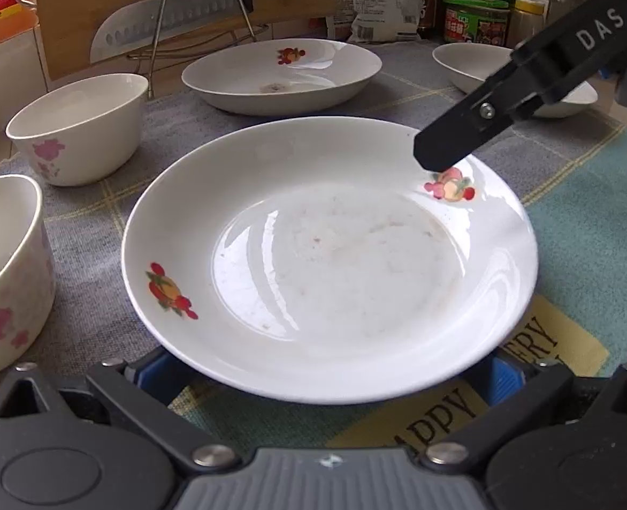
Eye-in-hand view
How far off is pixel (389, 94) from whoever took this picture?
35.0 cm.
How far does pixel (13, 132) sit from pixel (389, 94)?
32.3 cm.
What is the true 3D distance from pixel (438, 341) to pixel (131, 121)?
22.9 cm.
Work out how far pixel (219, 235) is from the camera's viewpoint.
18.4 cm.
Would pixel (280, 339) be more than 6 cm from the camera in this shot?
Yes.
What distance is pixel (507, 218) from the camera at?
15.9 cm.
Let me check the distance from pixel (219, 235) to pixel (280, 339).
6.3 cm.
